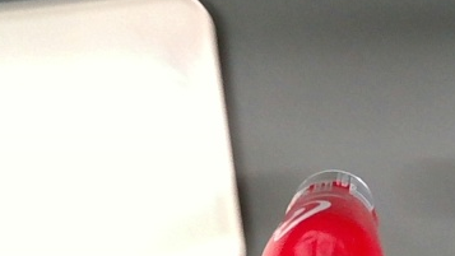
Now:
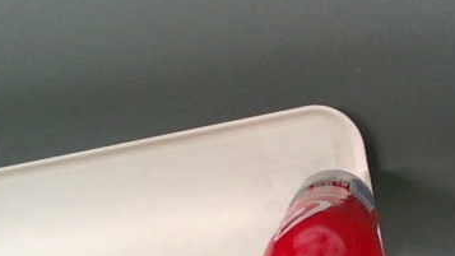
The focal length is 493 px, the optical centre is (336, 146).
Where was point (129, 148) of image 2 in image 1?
[14, 14]
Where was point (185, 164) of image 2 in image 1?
[64, 33]
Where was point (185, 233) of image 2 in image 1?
[65, 91]
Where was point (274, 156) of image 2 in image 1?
[140, 31]
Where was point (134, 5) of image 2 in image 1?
out of view
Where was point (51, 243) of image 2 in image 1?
out of view
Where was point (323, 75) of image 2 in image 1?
out of view
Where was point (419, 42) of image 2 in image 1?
out of view
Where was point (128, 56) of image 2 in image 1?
out of view
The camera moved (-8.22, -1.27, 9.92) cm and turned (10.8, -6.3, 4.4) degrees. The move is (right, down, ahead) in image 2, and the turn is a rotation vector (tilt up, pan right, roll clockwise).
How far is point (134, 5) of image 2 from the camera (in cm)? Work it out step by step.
In image 1: out of view, so can't triangulate
Estimated depth ≈ 36.9 cm
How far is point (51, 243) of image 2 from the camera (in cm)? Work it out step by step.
In image 1: out of view, so can't triangulate
Estimated depth ≈ 37.6 cm
